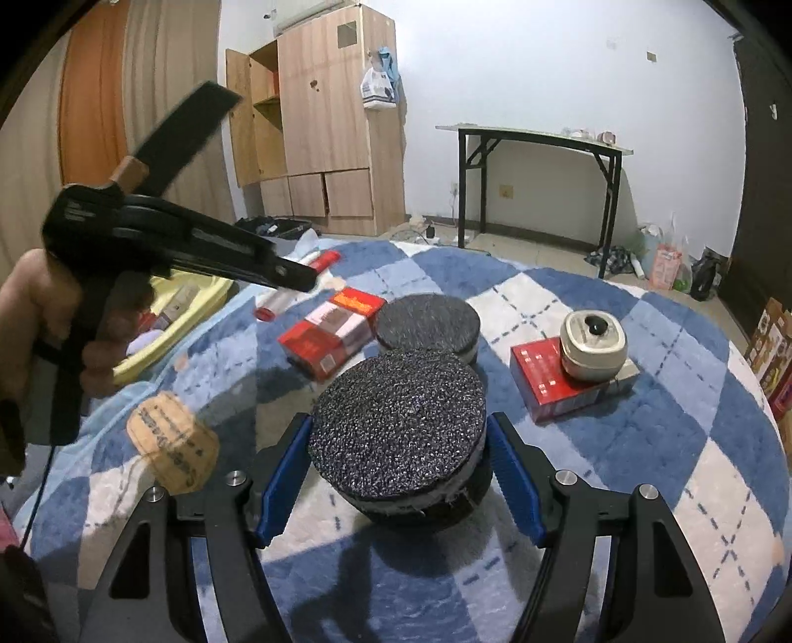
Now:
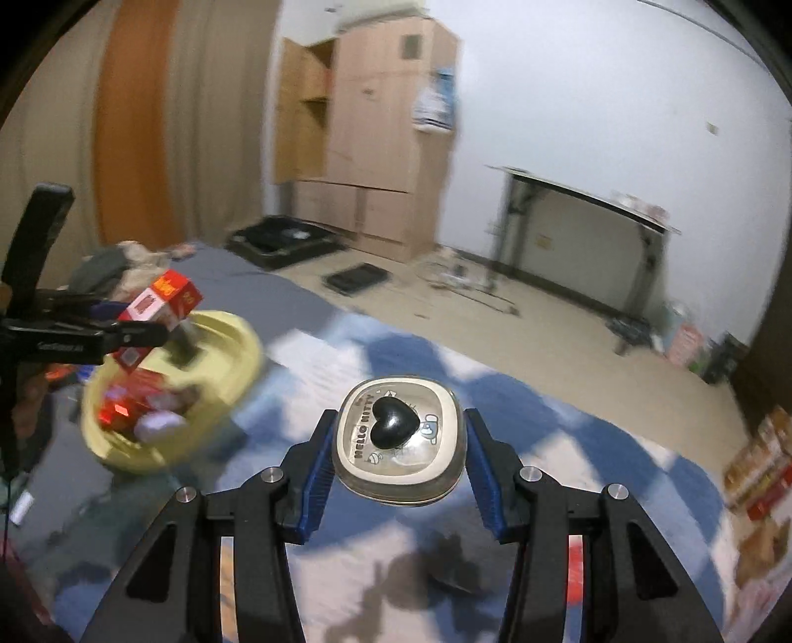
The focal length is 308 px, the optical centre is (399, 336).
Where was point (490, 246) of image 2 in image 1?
[456, 205]
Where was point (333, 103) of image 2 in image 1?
[283, 101]
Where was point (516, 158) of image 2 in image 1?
[464, 117]
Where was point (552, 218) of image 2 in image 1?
[510, 166]
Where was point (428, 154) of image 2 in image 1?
[380, 129]
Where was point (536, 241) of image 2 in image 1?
[499, 192]
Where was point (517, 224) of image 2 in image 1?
[477, 179]
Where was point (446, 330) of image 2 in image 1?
hidden
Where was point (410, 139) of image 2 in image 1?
[362, 119]
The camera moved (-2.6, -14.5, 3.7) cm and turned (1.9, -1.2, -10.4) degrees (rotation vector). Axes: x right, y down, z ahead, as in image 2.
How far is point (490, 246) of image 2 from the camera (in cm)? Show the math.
Same point in image 1: (456, 205)
Lens distortion: too large to triangulate
Depth by eye ≈ 193.4 cm
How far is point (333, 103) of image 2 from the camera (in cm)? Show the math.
Same point in image 1: (283, 101)
Lens distortion: too large to triangulate
Depth by eye ≈ 169.3 cm
